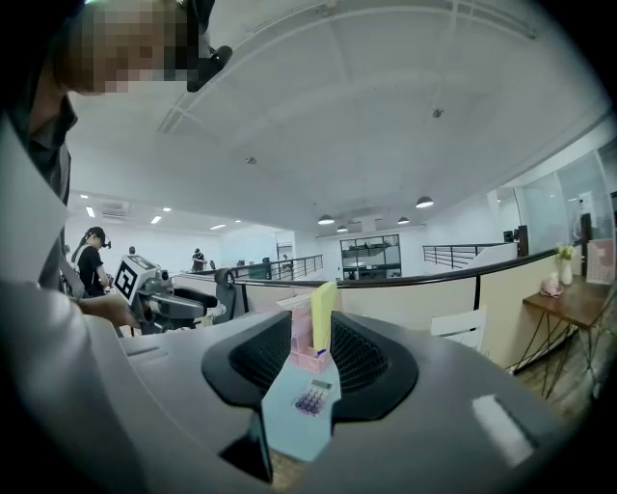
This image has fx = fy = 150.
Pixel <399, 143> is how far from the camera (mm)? 2762 millimetres
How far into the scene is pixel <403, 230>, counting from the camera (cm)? 671.9 centimetres
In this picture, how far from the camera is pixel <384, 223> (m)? 7.087 metres
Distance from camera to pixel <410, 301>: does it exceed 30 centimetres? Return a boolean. true
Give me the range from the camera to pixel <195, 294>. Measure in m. 0.249 metres
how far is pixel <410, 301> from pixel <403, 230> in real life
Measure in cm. 734.4 centimetres
